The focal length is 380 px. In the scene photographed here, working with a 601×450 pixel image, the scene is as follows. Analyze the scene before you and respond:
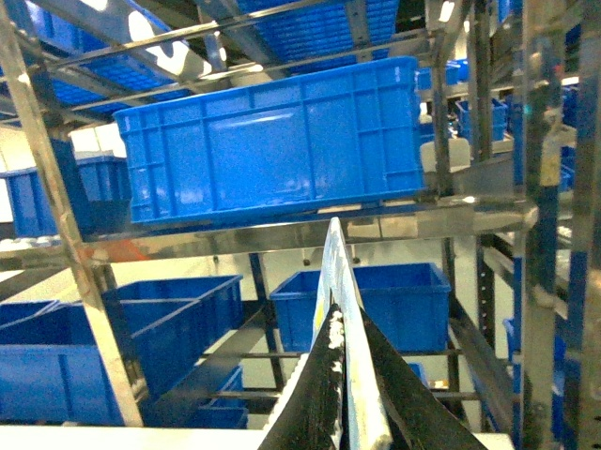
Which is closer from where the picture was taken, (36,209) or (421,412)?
(421,412)

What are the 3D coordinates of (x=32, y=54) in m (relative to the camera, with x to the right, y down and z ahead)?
(-0.371, -0.238, 0.502)

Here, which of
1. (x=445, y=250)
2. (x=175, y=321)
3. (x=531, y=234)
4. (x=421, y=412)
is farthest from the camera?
(x=445, y=250)

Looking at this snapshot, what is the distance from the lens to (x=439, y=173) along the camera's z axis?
42.34 inches

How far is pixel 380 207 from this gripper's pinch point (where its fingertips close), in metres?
0.410

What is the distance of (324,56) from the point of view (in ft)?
2.946

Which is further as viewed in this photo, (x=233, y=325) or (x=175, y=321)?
(x=233, y=325)

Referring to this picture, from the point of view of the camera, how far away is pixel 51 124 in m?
0.522

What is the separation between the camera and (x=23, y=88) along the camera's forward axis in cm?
50.3

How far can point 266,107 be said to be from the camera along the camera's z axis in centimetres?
48.0

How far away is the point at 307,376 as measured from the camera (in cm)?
7.1

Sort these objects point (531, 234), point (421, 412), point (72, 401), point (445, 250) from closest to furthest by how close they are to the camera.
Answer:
1. point (421, 412)
2. point (531, 234)
3. point (72, 401)
4. point (445, 250)

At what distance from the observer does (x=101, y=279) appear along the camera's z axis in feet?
1.942

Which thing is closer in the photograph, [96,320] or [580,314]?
[580,314]

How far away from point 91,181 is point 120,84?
0.979 feet

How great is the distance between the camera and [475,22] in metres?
0.920

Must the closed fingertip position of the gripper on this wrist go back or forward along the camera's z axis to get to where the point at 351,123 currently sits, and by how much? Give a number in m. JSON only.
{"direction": "forward", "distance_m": 0.364}

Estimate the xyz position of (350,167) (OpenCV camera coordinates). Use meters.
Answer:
(0.051, -0.082, 0.472)

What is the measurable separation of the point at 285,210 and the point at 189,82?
685mm

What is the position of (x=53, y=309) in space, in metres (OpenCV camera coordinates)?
(-0.772, 0.235, 1.124)

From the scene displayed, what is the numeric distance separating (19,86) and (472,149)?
0.963m

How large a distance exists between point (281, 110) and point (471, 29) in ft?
2.357

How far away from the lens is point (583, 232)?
0.455 m

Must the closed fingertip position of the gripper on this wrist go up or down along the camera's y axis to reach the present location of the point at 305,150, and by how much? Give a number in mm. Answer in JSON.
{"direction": "up", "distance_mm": 127}

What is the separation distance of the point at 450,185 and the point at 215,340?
838mm

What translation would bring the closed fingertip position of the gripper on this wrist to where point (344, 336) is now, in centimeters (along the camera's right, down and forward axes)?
(-0.1, 0.2, -1.1)

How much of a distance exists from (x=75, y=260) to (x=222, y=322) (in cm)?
68.4
